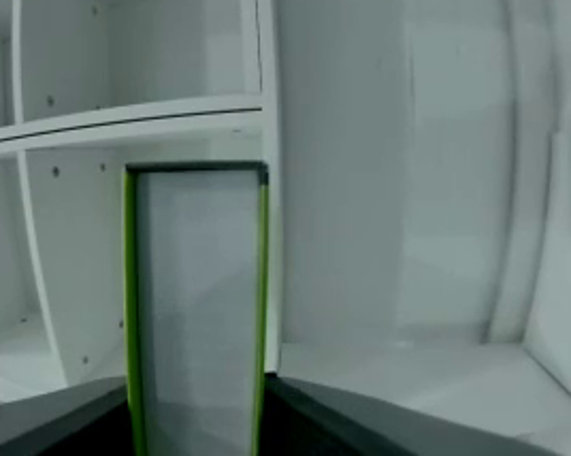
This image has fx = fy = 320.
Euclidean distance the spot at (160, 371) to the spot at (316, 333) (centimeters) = 58
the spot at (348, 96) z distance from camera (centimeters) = 52
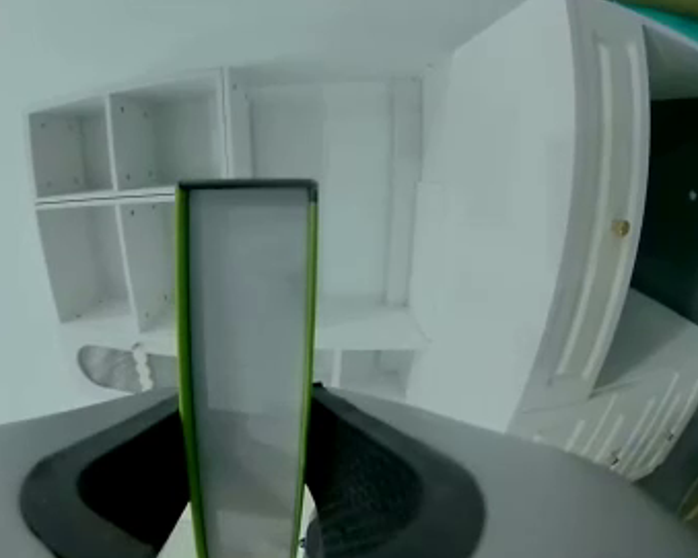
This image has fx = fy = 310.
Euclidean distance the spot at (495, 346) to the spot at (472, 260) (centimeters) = 17
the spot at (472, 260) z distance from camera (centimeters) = 64
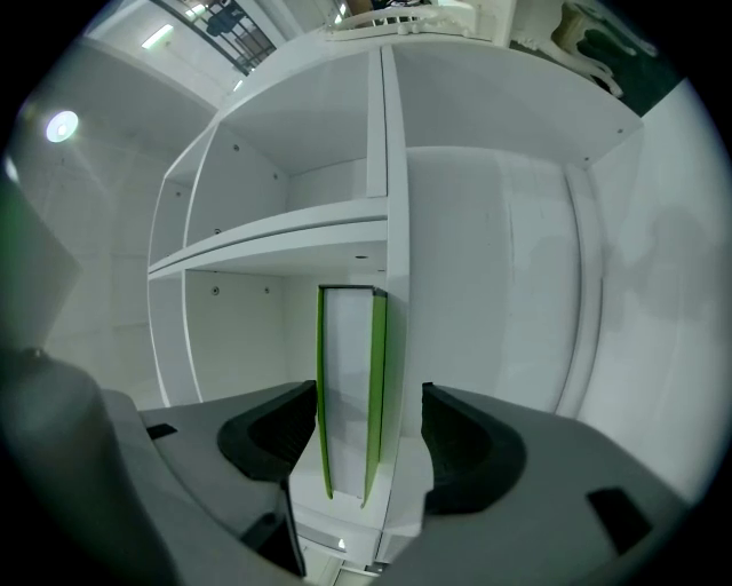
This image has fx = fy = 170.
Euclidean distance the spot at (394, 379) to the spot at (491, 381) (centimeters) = 35
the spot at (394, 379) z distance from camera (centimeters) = 11
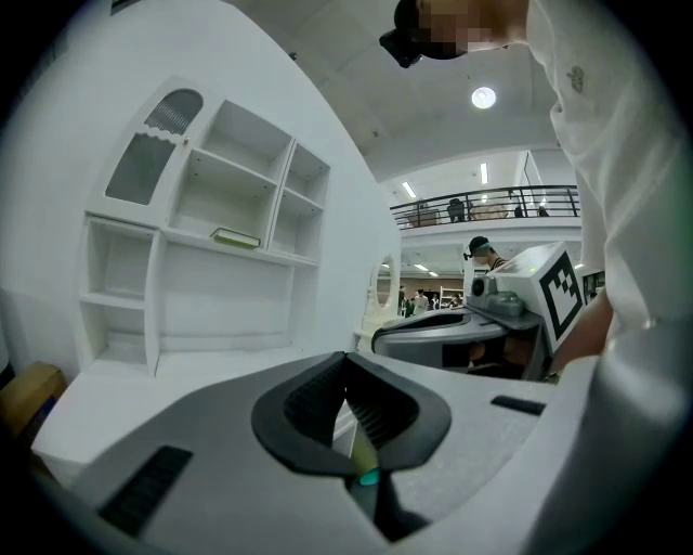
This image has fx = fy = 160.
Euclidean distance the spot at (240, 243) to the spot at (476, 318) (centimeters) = 67
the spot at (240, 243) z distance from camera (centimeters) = 54
